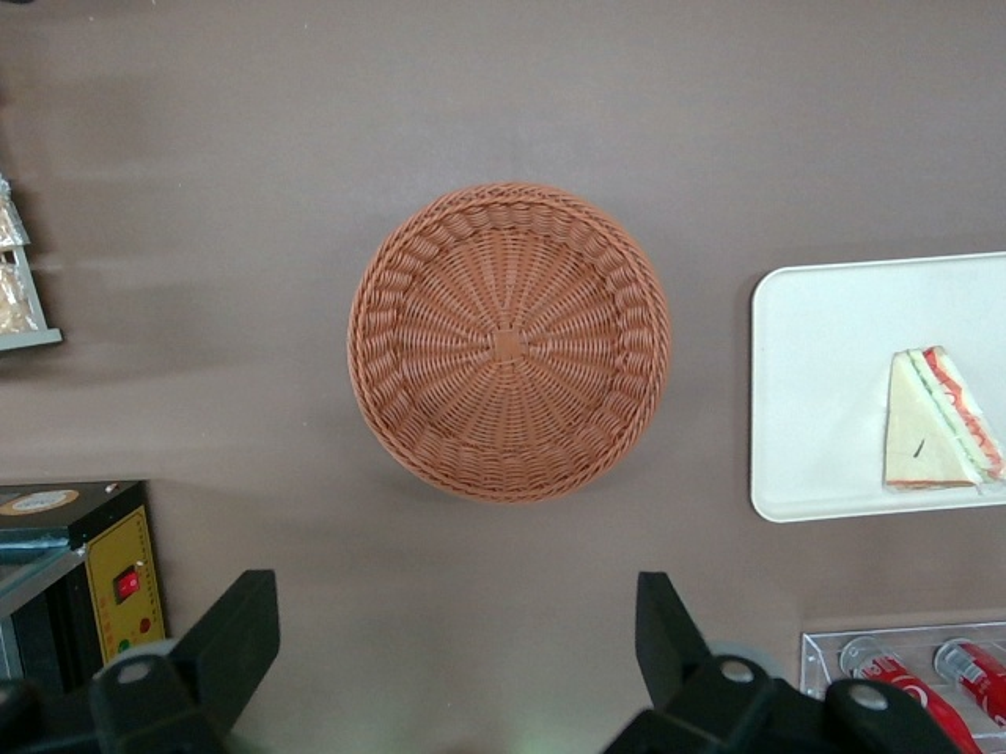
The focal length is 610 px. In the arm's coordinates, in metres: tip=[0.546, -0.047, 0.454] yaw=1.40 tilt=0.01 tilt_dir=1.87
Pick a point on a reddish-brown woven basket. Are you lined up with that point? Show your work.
Reddish-brown woven basket: at (511, 322)
Spot straight below the gripper: (486, 367)
Offset right in the picture ~ 0.025 m
Offset up in the picture ~ 0.043 m
Picture right, in the arm's axes = (cos(yaw), sin(yaw)) = (cos(1.40), sin(1.40)) = (0.170, 0.985)
Picture up, in the arm's axes = (-sin(yaw), cos(yaw)) = (-0.985, 0.170)
Move = offset right * picture right + offset up * picture up = 0.025 * (0.170, 0.985) + 0.043 * (-0.985, 0.170) = (-0.038, 0.032) m
New position = tip + move = (0.546, -0.047) + (-0.038, 0.032) = (0.508, -0.015) m
Length of the move = sqrt((-0.038)**2 + 0.032**2) = 0.050 m
Lined up (within 0.02 m)? 0.050 >= 0.02, so no
